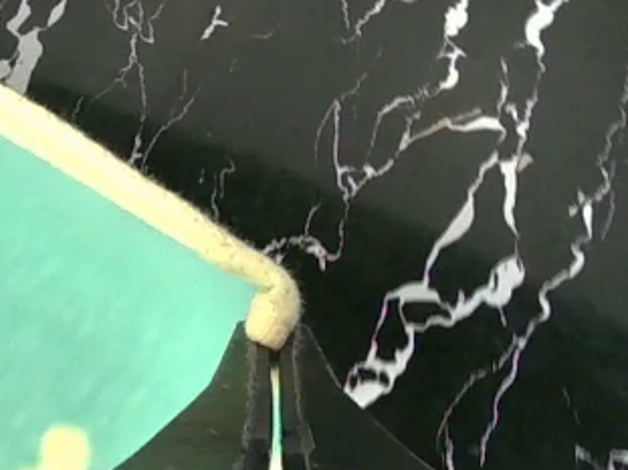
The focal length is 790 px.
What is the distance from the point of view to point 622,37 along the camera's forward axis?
12.94 inches

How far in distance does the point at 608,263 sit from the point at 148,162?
188 mm

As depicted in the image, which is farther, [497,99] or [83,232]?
[497,99]

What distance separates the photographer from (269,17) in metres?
0.333

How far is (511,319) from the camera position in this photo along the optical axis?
310mm

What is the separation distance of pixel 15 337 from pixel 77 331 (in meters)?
0.026

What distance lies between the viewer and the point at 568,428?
302 millimetres

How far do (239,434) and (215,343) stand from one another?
0.196 m

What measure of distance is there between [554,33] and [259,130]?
12.8 cm

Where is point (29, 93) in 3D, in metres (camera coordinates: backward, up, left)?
(-0.329, 0.060, 0.120)

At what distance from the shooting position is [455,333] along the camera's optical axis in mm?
309

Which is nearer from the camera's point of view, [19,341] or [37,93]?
[19,341]

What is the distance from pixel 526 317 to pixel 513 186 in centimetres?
5.2

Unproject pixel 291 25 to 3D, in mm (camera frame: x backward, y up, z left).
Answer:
(-332, 88, 10)

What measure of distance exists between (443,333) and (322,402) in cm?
21.2

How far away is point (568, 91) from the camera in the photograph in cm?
32.5

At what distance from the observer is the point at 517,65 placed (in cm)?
32.7

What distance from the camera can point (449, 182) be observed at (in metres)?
0.320

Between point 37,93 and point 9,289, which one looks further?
point 37,93

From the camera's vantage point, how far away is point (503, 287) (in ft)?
1.024

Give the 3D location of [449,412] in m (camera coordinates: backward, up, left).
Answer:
(-0.304, -0.068, -0.051)
